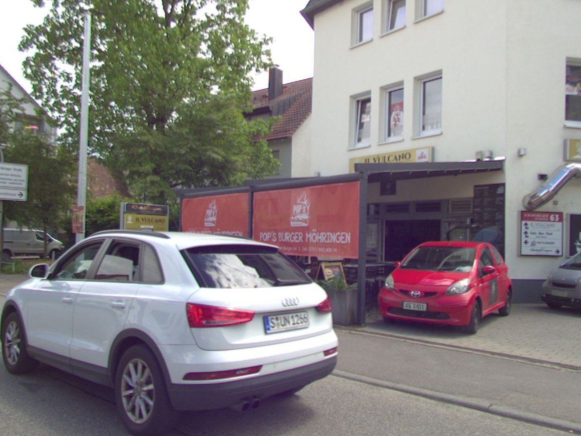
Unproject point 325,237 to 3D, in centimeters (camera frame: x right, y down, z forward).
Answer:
(67, 36, 941)

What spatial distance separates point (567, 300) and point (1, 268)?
19.7 metres

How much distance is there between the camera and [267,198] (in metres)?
10.9

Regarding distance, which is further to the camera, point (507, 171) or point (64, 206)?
point (64, 206)

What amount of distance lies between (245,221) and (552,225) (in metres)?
7.34

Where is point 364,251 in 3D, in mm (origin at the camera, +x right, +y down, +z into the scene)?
(1277, 556, 8505)

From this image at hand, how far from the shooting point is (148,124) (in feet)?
73.9

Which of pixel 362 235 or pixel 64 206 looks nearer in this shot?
pixel 362 235

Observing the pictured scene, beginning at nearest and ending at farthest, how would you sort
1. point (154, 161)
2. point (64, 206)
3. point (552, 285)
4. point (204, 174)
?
point (552, 285) < point (154, 161) < point (204, 174) < point (64, 206)

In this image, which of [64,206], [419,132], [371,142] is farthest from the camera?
[64,206]

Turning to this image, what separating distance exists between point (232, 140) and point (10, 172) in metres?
8.96

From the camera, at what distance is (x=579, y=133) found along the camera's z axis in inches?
484

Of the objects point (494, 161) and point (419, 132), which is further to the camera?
point (419, 132)

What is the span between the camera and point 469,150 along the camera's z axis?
1264 centimetres

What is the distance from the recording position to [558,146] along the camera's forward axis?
12.2 meters

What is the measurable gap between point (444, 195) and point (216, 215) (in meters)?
6.03

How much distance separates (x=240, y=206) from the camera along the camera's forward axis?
11.6 m

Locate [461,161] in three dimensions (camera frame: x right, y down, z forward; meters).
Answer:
(3.68, -1.20, 10.72)

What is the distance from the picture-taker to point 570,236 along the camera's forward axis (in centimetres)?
1211

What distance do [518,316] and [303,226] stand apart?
177 inches

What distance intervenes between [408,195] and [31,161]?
17630 mm

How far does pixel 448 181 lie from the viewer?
1306cm

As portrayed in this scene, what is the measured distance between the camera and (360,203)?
28.7 ft
